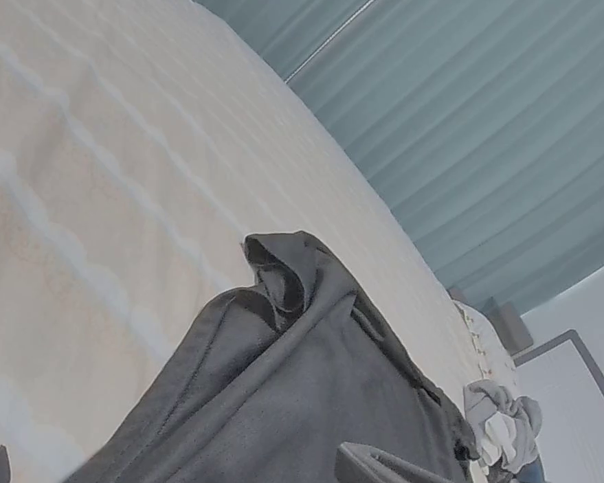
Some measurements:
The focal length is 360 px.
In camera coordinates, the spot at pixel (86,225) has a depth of 160mm.
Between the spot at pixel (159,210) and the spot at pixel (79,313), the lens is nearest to the spot at pixel (79,313).
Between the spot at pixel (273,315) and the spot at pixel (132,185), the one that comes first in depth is the spot at pixel (132,185).
